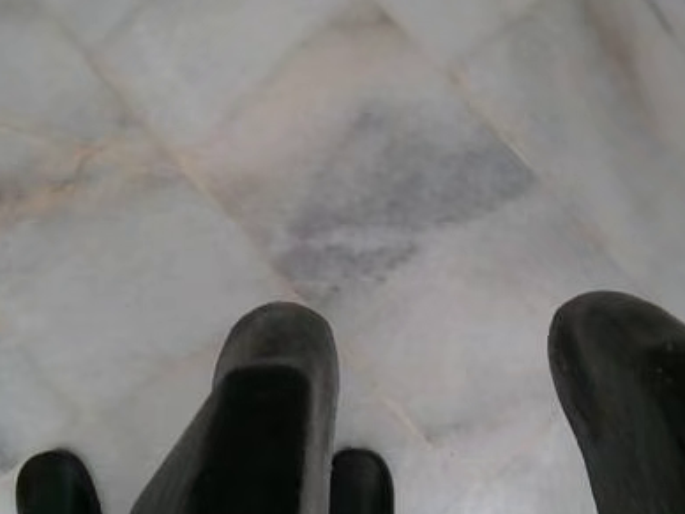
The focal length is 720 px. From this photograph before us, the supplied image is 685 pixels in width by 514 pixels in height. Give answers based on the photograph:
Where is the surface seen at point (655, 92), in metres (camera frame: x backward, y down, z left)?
(-0.709, -0.161, -0.309)

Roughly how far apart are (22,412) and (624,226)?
598mm

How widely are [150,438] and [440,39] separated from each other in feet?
1.563

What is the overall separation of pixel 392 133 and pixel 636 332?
0.638 meters

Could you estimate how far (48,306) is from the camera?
2.241 feet

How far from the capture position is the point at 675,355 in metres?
0.073

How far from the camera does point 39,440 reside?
66.2 centimetres

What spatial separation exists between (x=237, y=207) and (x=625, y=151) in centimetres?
38.1

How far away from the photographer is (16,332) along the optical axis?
26.76 inches

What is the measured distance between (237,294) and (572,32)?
419 millimetres

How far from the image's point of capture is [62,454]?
2.147ft

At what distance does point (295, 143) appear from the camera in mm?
704

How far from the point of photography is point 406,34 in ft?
2.367

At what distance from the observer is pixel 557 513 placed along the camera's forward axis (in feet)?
2.106

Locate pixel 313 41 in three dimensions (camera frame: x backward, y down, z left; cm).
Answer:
(-72.2, -21.2, 2.8)

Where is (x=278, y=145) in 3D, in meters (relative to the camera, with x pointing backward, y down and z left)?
(-0.704, -0.107, 0.062)

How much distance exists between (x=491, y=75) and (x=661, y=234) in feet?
0.739

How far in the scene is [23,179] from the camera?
0.705 m
